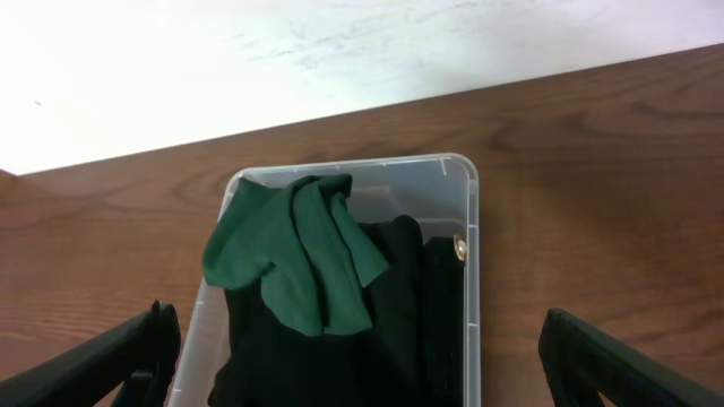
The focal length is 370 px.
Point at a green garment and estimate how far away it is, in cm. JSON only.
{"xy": [287, 241], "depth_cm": 32.7}
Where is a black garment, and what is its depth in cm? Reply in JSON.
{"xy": [287, 369], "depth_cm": 32.0}
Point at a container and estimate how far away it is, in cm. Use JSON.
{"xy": [421, 187], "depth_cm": 39.5}
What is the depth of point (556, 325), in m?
0.089
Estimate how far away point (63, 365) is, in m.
0.062
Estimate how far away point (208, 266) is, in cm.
36.4
